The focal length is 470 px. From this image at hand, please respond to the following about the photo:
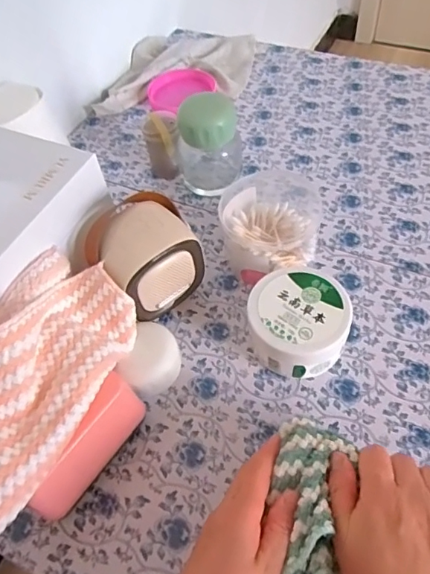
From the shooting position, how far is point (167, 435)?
0.429m

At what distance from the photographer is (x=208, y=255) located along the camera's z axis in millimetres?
544

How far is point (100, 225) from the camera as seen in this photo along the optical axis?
441 millimetres

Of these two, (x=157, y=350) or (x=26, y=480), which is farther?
(x=157, y=350)

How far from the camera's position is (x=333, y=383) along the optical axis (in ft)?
1.449

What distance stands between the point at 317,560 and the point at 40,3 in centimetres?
68.3

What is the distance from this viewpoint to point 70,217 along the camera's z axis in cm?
45.0

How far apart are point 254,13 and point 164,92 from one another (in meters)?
0.556

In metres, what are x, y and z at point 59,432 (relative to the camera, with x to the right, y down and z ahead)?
(-0.111, 0.104, 0.345)

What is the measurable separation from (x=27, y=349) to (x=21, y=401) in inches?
1.52

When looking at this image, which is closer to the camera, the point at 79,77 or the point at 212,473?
the point at 212,473

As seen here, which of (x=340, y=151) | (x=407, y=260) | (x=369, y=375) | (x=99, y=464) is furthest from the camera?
(x=340, y=151)

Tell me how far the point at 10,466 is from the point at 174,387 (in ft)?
0.540

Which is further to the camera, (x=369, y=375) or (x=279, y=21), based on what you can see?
(x=279, y=21)

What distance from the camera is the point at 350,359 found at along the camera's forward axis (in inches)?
17.88

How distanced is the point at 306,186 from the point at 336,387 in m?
0.270

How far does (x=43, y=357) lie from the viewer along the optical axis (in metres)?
0.384

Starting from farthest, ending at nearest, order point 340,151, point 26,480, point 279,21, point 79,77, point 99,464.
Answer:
point 279,21
point 79,77
point 340,151
point 99,464
point 26,480

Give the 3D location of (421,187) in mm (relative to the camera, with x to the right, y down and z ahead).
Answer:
(255, -123, 576)

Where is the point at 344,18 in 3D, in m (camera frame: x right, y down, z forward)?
(0.520, -1.079, 1.850)

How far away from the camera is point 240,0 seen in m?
1.028

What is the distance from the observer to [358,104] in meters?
0.685

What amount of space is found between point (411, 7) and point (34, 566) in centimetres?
205.5
